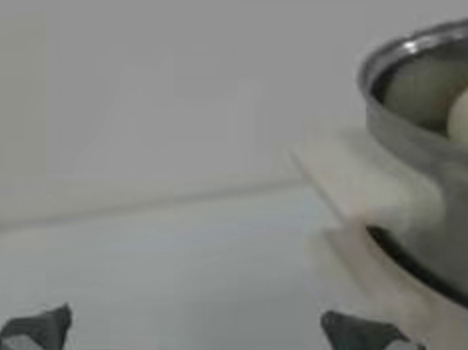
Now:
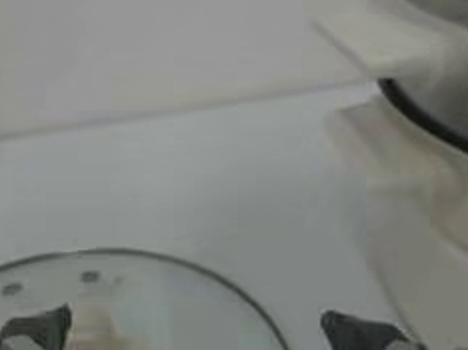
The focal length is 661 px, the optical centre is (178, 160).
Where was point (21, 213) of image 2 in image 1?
[19, 311]
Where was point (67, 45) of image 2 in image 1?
[66, 142]
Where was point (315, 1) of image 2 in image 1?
[303, 99]
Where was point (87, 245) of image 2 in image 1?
[83, 347]
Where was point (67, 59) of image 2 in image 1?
[65, 155]
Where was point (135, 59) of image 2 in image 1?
[131, 154]
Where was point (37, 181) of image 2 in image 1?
[35, 277]
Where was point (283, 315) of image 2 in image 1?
out of view
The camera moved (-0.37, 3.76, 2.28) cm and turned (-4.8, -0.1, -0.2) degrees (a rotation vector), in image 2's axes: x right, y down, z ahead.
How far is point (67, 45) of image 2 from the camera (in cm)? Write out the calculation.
Same point in image 1: (66, 142)
Lens distortion: small
Corrected for the turn = (66, 142) rotated by (4.8, 0.1, 0.2) degrees = (67, 86)
Parallax in y = 86 - 45 = 41 px
Pixels from centre = 86 - 160 = -74 px
Depth = (focal length × move down - pixels from centre × move ahead) / parallax = (661 × 3.76 - (-74) × 2.28) / 41 = (2485.36 - (-168.72)) / 41 = 2654.08 / 41 = 64.7 cm
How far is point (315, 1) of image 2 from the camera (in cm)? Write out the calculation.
Same point in image 1: (303, 99)
Lens distortion: small
Corrected for the turn = (303, 99) rotated by (4.8, 0.1, 0.2) degrees = (306, 43)
Parallax in y = 43 - 1 = 42 px
Pixels from centre = 43 - 160 = -117 px
Depth = (focal length × move down - pixels from centre × move ahead) / parallax = (661 × 3.76 - (-117) × 2.28) / 42 = (2485.36 - (-266.76)) / 42 = 2752.12 / 42 = 65.5 cm
